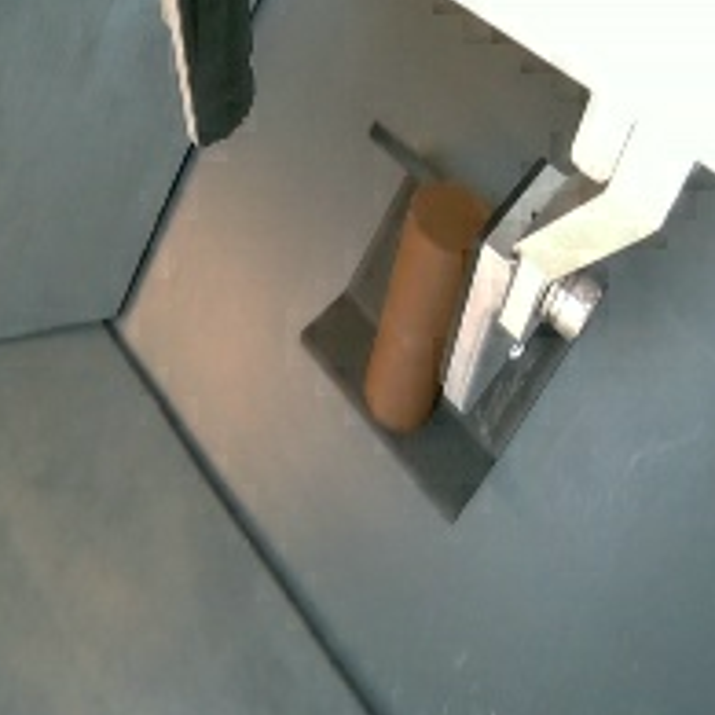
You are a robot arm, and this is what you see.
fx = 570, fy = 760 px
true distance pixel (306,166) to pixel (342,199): 1.3 inches
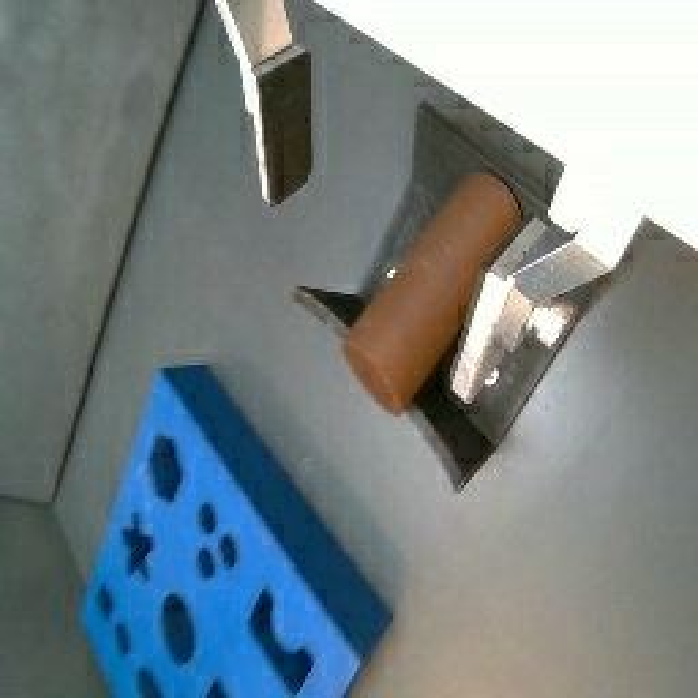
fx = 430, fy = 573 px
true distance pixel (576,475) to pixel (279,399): 8.4 inches
